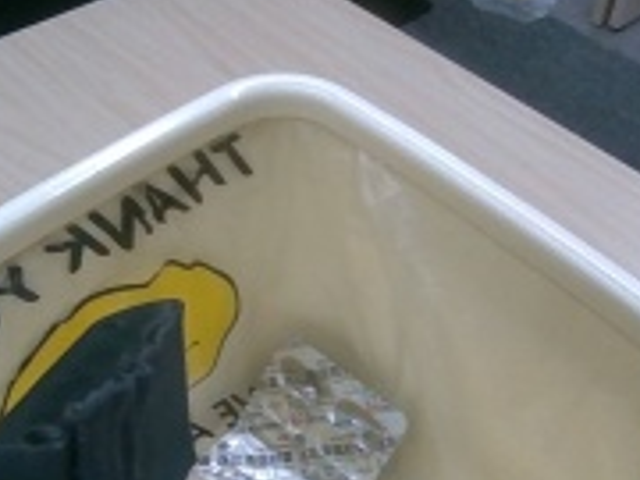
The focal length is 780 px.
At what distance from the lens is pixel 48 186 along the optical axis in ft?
0.63

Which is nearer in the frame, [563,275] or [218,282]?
[563,275]

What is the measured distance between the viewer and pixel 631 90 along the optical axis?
1.51m

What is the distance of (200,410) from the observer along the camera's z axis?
282mm

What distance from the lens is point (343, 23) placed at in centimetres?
51.5

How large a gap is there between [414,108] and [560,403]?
282 millimetres

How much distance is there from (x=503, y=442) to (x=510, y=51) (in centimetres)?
147.2

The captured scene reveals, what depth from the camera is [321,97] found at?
21.2 centimetres

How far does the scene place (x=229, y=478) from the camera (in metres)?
0.28

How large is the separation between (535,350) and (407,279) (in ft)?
0.14

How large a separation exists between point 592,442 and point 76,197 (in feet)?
0.48

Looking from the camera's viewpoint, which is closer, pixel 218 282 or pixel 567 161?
pixel 218 282

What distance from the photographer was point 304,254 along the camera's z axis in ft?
0.84

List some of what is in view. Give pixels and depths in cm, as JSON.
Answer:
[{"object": "silver blister pack", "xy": [304, 442], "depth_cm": 27.6}]

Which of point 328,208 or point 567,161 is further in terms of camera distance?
point 567,161

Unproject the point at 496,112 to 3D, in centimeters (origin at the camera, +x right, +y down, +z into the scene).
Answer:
(10.3, -7.4, 45.3)

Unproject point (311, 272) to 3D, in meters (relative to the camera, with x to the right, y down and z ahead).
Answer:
(-0.003, 0.011, 0.262)

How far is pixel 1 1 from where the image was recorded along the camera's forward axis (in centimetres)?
127.0
